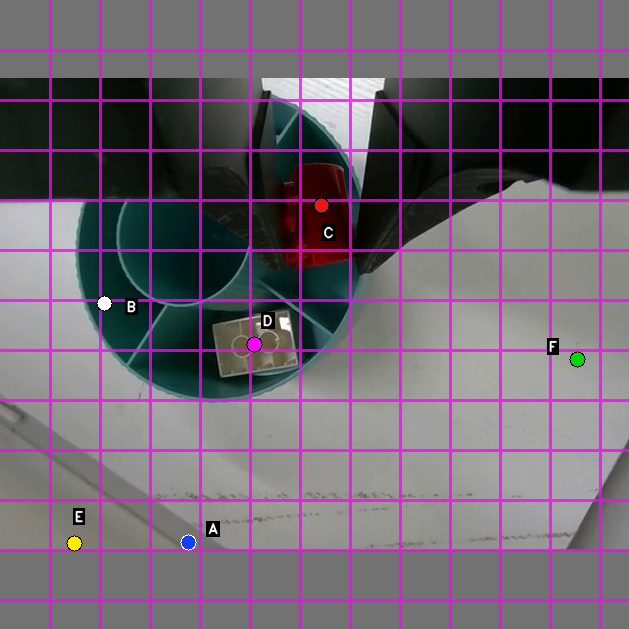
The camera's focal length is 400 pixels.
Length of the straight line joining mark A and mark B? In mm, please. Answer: 202
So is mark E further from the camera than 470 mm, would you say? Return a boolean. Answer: False
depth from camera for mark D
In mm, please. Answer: 234
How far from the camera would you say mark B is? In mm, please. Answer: 212
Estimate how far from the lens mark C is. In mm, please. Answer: 142
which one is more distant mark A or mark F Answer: mark A
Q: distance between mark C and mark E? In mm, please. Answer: 297
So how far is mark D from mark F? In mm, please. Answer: 193
